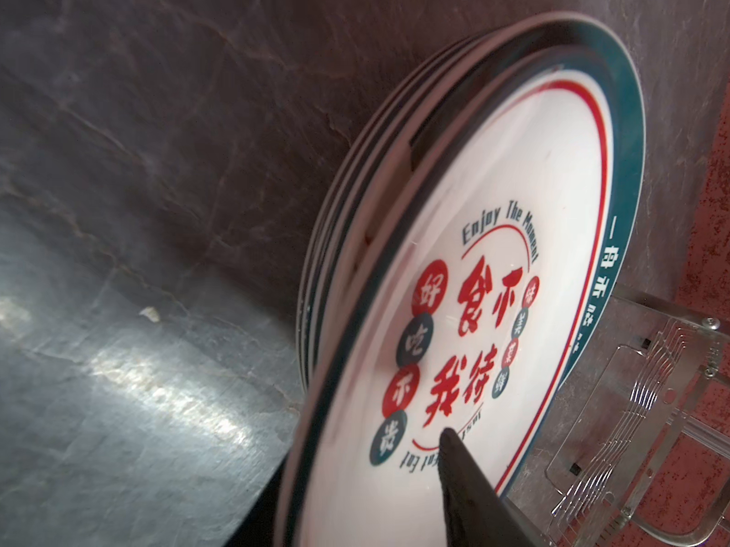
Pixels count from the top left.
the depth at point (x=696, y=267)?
About 48.1cm.
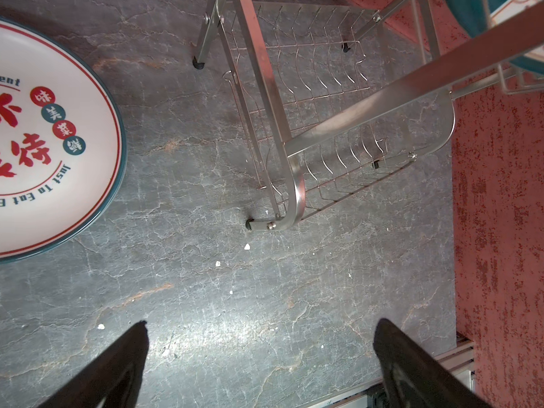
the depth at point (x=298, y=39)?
About 41.2cm.
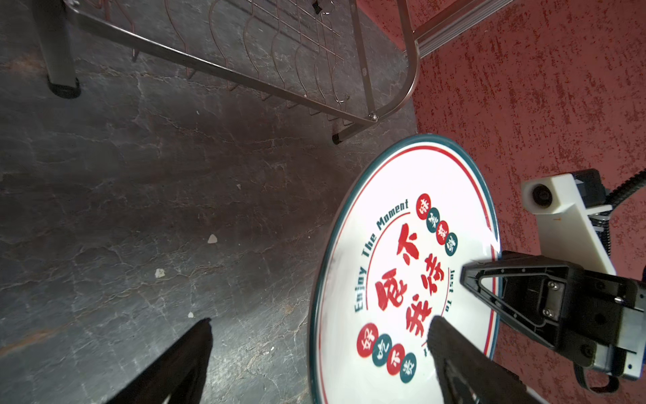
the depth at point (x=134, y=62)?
About 20.1cm.
